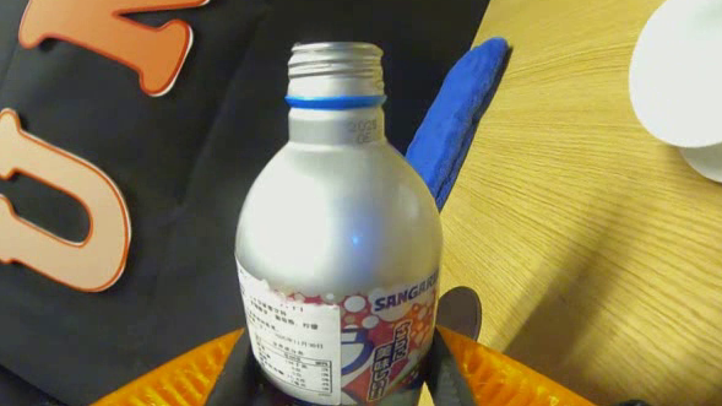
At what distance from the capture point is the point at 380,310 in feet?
0.317

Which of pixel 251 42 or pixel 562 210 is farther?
pixel 251 42

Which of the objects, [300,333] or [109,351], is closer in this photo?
[300,333]

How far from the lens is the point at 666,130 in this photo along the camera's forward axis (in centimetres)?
10.5

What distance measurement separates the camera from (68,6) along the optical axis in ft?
1.364

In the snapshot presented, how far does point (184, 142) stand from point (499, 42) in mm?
464

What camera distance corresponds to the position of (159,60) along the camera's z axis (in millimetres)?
481

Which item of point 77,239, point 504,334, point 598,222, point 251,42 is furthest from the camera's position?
point 77,239

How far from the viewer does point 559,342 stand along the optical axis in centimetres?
18.3

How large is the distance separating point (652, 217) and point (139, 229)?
0.653 metres

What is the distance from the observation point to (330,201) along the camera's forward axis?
95mm

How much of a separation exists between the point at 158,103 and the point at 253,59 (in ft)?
0.526

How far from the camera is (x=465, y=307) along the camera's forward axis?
0.975 feet

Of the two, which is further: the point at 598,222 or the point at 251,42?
the point at 251,42

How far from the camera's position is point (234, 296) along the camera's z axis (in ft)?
2.089

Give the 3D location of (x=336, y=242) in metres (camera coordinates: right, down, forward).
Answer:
(-0.006, 0.011, 0.093)

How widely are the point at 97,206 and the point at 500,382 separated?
660 millimetres

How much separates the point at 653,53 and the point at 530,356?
189 millimetres

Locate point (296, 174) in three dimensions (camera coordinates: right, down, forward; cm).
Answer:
(-1.7, -0.8, 10.0)

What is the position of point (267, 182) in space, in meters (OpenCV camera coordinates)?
(-0.025, -0.006, 0.105)

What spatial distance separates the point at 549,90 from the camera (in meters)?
0.311

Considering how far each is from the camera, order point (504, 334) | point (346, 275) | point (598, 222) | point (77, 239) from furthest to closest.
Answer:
point (77, 239) → point (504, 334) → point (598, 222) → point (346, 275)

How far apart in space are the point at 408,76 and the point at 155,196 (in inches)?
17.63
